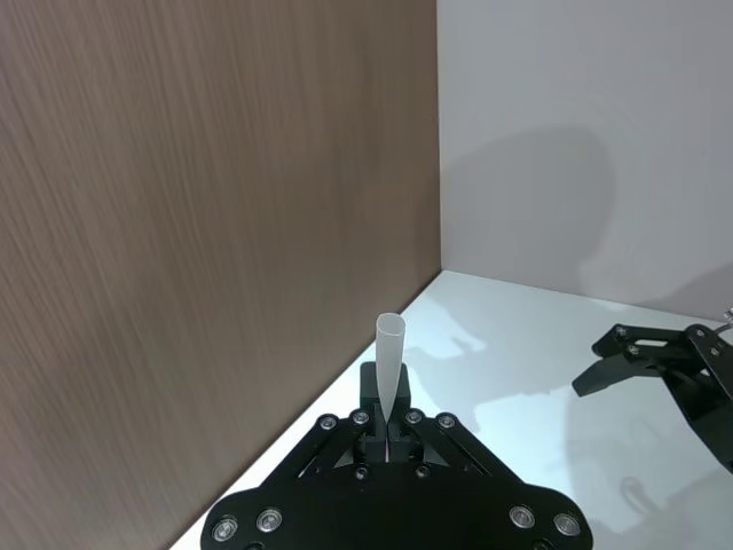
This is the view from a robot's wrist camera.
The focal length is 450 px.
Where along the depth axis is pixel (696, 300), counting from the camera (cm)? ~65.0 cm
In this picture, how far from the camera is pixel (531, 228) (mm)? ~730 mm
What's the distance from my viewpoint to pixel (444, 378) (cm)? ~58.4 cm
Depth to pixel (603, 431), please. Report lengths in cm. ~48.8 cm
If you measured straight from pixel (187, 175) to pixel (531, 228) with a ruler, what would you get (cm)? ~55.8 cm
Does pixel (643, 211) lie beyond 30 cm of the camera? yes
